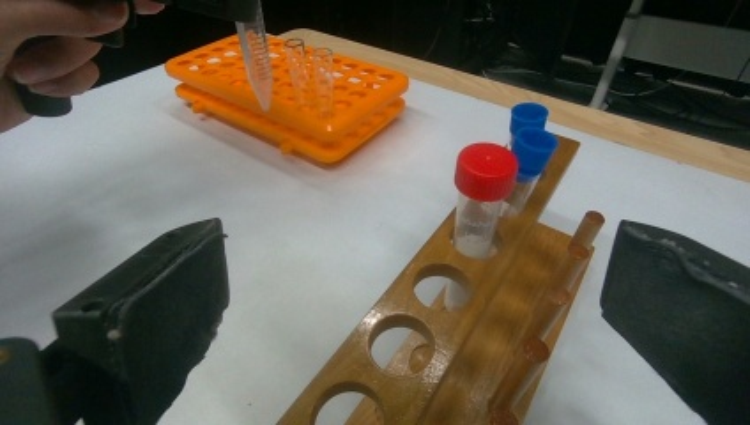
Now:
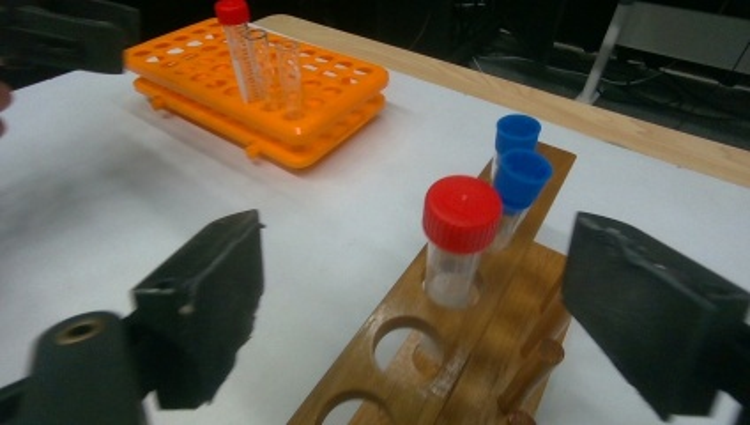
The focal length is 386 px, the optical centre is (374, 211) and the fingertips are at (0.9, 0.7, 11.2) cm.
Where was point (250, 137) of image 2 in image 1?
[283, 135]
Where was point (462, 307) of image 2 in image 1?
[483, 256]
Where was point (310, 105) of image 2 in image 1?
[338, 107]
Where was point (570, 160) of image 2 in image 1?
[574, 146]
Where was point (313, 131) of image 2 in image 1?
[342, 130]
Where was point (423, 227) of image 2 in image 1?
[455, 183]
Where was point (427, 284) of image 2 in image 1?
[454, 239]
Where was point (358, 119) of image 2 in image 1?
[381, 120]
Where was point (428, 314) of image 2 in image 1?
[456, 262]
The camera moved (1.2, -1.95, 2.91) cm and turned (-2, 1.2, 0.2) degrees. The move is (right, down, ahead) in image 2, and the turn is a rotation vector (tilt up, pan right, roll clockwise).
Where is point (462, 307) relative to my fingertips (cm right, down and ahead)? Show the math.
In image 1: (483, 256)
Lens distortion: small
Corrected for the turn = (483, 256) rotated by (2, -1.2, -0.2) degrees = (474, 242)
Parallax in y = 242 - 307 = -65 px
Pixels from centre = 242 - 211 = 31 px
Depth = (focal length * move down - pixels from centre * move ahead) / parallax = (386 * (-1.95) - 31 * 2.91) / (-65) = (-752.7 - 90.21) / (-65) = -842.91 / (-65) = 13.0 cm
Right of the camera = (x - centre x) * depth / focal length = (462 - 374) * 13.0 / 386 = 3.0 cm
Down from the camera = (y - centre y) * depth / focal length = (307 - 211) * 13.0 / 386 = 3.2 cm
From the fingertips = (right, down, depth) - fingertips = (3.0, 3.2, 13.0) - (0.9, 0.7, 11.2) = (2.1, 2.5, 1.8) cm
Is that point where the fingertips would close? no
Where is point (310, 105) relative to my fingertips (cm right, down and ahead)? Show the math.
In image 1: (338, 107)
Lens distortion: small
Corrected for the turn = (338, 107) rotated by (2, -1.2, -0.2) degrees = (329, 92)
Parallax in x = 329 - 310 = 19 px
Pixels from centre = 329 - 374 = -45 px
Depth = (focal length * move right - pixels from centre * move ahead) / parallax = (386 * 1.2 - (-45) * 2.91) / 19 = (463.2 - (-130.95)) / 19 = 594.15 / 19 = 31.3 cm
Right of the camera = (x - centre x) * depth / focal length = (310 - 374) * 31.3 / 386 = -5.2 cm
Down from the camera = (y - centre y) * depth / focal length = (105 - 211) * 31.3 / 386 = -8.6 cm
From the fingertips = (right, down, depth) - fingertips = (-5.2, -8.6, 31.3) - (0.9, 0.7, 11.2) = (-6.1, -9.3, 20.1) cm
Is that point where the fingertips would close? no
